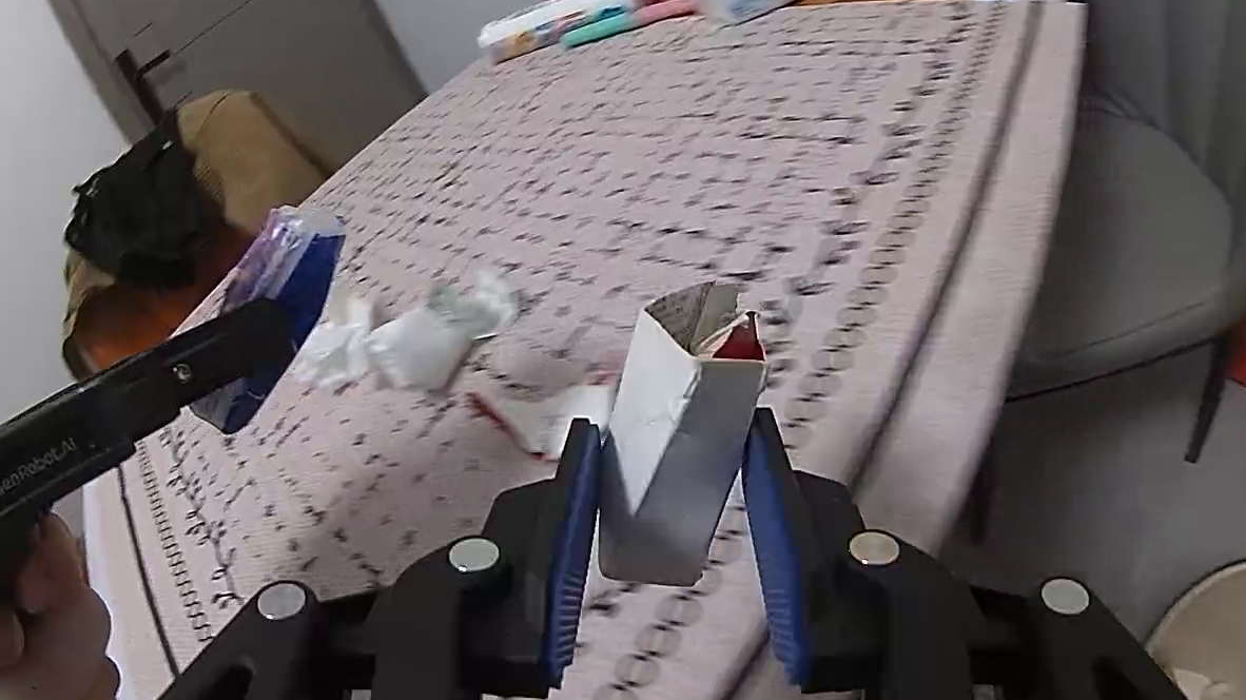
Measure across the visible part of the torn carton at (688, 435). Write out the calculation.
Real span ≈ 2.5 cm
Edge pixels: (610, 413), (744, 451)
Span in the image = sqrt((744 - 610)^2 + (451 - 413)^2) = 139 px
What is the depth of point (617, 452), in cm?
11.3
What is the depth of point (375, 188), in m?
0.566
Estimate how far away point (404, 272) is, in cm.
41.1
